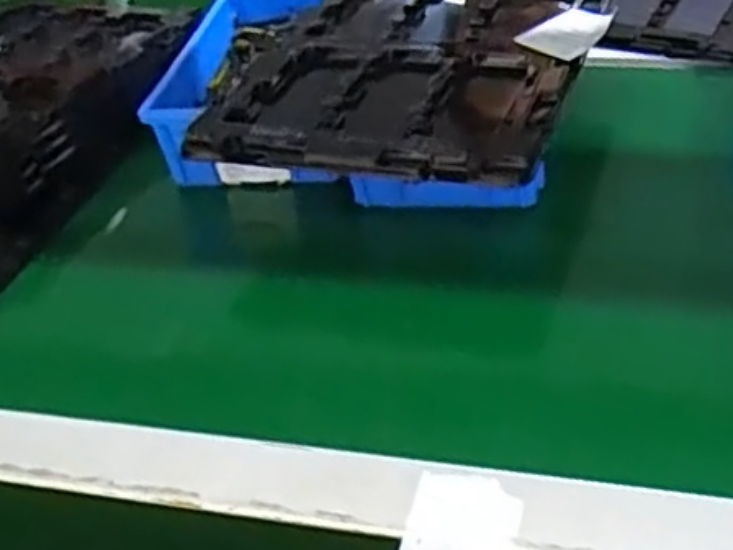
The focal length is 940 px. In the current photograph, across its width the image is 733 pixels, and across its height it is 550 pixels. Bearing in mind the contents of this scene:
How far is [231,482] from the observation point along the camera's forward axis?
47.8 cm

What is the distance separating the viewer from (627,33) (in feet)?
2.49

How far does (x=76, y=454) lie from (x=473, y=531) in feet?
0.73

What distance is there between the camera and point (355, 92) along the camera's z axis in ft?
2.08

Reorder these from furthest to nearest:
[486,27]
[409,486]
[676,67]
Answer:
[676,67]
[486,27]
[409,486]

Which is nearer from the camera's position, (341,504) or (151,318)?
(341,504)

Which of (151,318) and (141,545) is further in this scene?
(151,318)

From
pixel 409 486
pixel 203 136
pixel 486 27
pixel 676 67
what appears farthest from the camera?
pixel 676 67

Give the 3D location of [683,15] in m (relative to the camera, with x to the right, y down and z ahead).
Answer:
(0.269, -0.221, 0.763)

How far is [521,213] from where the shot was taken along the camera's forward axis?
0.63 m

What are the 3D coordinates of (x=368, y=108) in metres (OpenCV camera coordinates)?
(0.003, -0.112, 0.633)

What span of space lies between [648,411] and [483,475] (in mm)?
218

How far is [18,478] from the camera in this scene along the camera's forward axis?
0.51m

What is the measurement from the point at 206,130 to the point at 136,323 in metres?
0.14

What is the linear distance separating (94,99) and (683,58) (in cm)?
45.9

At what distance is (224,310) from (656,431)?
0.997 feet

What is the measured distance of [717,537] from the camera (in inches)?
15.54

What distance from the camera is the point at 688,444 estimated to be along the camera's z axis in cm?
61.4

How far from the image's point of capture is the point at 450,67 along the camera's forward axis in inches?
24.62

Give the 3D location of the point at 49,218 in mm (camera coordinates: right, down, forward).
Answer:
(-217, -40, 680)

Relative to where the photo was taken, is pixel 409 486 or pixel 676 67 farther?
pixel 676 67

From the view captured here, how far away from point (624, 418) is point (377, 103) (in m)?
0.27

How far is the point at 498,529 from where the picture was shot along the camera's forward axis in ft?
1.38
